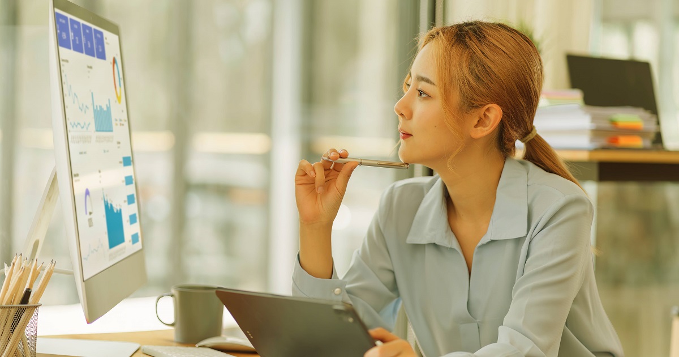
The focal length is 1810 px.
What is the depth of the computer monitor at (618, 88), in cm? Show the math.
Edge pixels: (568, 76), (654, 87)
True span parallel to the image plane: about 16.6 cm
Span in the image = sqrt((654 - 568)^2 + (87 - 76)^2) = 87 px
Distance = focal length * true span / span in the image = 1810 * 16.6 / 87 = 345.4 cm
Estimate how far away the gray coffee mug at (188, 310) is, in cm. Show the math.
Edge pixels: (155, 313), (223, 313)
True span parallel to the image plane: about 10.4 cm
Span in the image = 223 - 155 = 68 px
Distance = focal length * true span / span in the image = 1810 * 10.4 / 68 = 276.8 cm
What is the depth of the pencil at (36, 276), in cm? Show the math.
Edge pixels: (40, 262), (32, 288)
True span parallel to the image plane: about 3.8 cm
Span in the image = sqrt((40 - 32)^2 + (288 - 262)^2) = 27 px
Distance = focal length * true span / span in the image = 1810 * 3.8 / 27 = 254.7 cm
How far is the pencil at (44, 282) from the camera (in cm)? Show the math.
Edge pixels: (53, 260), (33, 304)
True span parallel to the image plane: about 6.7 cm
Span in the image = sqrt((53 - 33)^2 + (304 - 260)^2) = 48 px
Distance = focal length * true span / span in the image = 1810 * 6.7 / 48 = 252.6 cm
